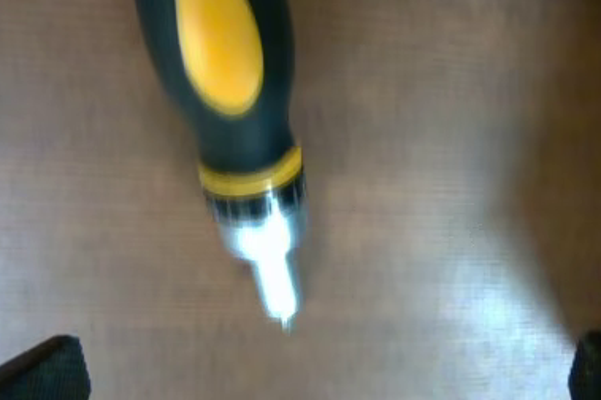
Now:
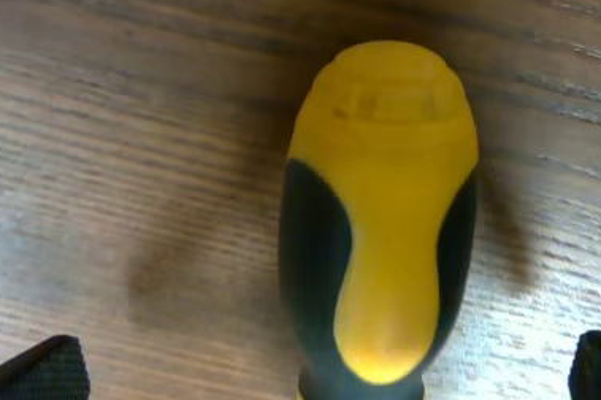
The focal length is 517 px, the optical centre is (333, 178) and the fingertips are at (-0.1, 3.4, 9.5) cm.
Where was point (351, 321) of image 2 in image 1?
[194, 51]
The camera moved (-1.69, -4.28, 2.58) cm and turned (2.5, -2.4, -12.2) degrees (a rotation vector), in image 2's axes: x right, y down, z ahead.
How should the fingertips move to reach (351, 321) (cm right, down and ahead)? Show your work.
Same point in image 1: (194, 51)
Lens distortion: small
Without the rotation = (194, 51) rotated by (-2.5, 2.4, 12.2) degrees = (245, 52)
Disparity in y = 52 - 321 = -269 px
Pixels from centre = 52 - 178 = -126 px
Depth = (focal length * move down - pixels from centre * move ahead) / disparity = (517 * (-4.28) - (-126) * 2.58) / (-269) = (-2212.76 - (-325.08)) / (-269) = -1887.68 / (-269) = 7.0 cm
Right of the camera = (x - centre x) * depth / focal length = (351 - 333) * 7.0 / 517 = 0.2 cm
Down from the camera = (y - centre y) * depth / focal length = (321 - 178) * 7.0 / 517 = 1.9 cm
Offset = (right, down, depth) - fingertips = (0.2, 1.9, 7.0) - (-0.1, 3.4, 9.5) = (0.3, -1.5, -2.5) cm
Between the fingers? no
